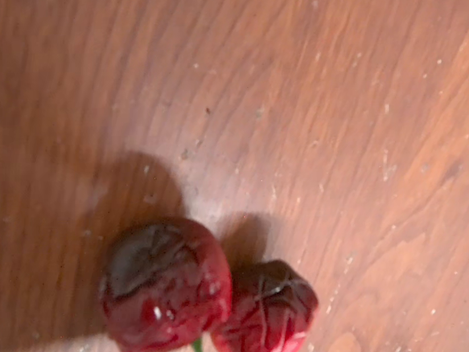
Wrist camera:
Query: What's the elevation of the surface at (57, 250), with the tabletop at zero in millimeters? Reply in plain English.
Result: It's 0 mm up.
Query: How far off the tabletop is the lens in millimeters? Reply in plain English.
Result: The camera is at 80 mm.
